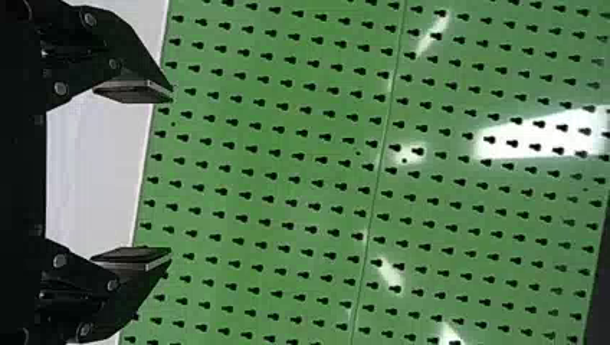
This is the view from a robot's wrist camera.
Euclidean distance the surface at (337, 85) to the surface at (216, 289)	51 centimetres
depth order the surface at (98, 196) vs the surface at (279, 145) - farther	the surface at (279, 145)
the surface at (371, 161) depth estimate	66 centimetres
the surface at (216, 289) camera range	66 centimetres
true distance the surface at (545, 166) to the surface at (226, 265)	72 centimetres
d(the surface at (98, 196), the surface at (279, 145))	34 centimetres
